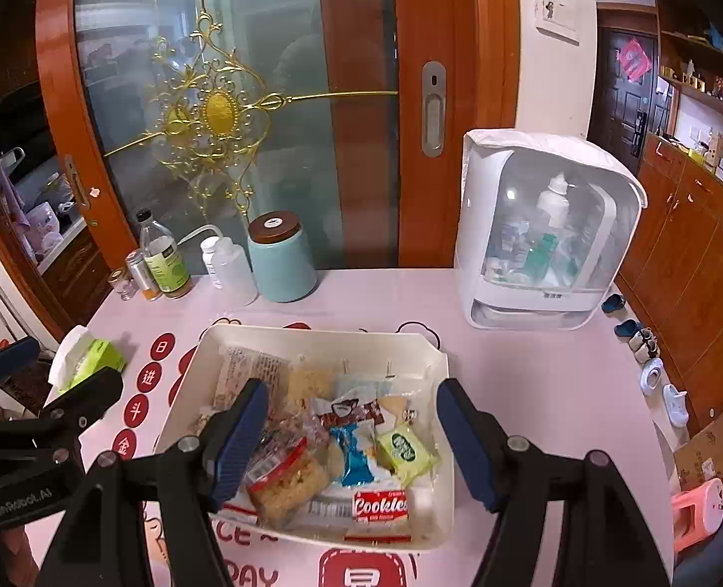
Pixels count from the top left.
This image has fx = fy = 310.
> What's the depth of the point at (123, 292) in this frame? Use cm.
55.9
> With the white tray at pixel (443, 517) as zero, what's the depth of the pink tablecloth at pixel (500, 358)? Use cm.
20.7
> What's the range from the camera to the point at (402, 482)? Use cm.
27.1
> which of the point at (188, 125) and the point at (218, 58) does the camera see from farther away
point at (188, 125)
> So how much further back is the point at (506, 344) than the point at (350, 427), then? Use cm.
12.7
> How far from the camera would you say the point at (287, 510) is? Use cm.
25.7
